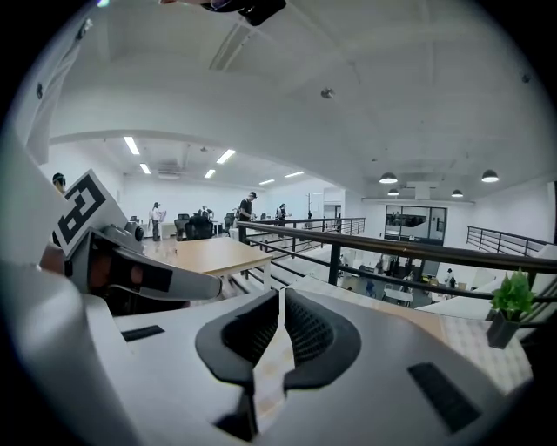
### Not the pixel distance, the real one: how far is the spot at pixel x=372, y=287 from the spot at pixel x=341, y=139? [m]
5.50 m.

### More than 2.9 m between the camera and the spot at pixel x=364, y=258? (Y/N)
Y.

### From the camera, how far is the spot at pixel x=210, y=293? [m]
0.11 m.

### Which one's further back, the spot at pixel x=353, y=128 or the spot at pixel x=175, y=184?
The spot at pixel x=175, y=184.

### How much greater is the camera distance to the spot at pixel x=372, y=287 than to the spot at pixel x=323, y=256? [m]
1.36 m.

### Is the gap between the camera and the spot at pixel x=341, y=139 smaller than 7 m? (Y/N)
Y.

